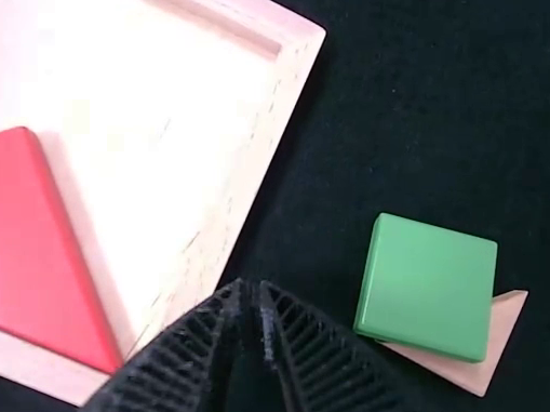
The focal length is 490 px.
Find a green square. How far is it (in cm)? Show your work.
Position in the image: (427, 286)
Edge pixels: (364, 272), (491, 303)
Size in the image = sqrt((491 - 364)^2 + (303 - 272)^2) = 131 px
Actual size ≈ 3.6 cm
Depth = focal length * actual size / size in the image = 490 * 3.6 / 131 = 13.5 cm
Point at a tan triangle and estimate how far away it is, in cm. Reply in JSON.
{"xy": [487, 358], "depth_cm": 14.3}
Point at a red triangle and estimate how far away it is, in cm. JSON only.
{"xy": [16, 238], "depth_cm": 12.9}
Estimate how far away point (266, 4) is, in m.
0.144
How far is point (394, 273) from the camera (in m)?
0.135
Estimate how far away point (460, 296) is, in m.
0.135
